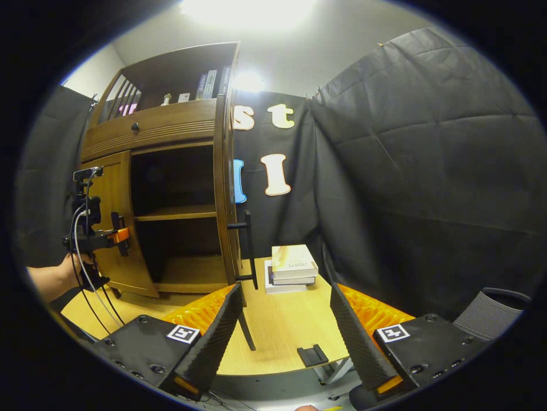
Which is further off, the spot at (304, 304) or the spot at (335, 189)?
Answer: the spot at (335, 189)
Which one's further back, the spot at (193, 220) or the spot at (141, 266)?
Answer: the spot at (193, 220)
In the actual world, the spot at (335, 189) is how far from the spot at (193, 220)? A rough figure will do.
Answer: around 83 cm
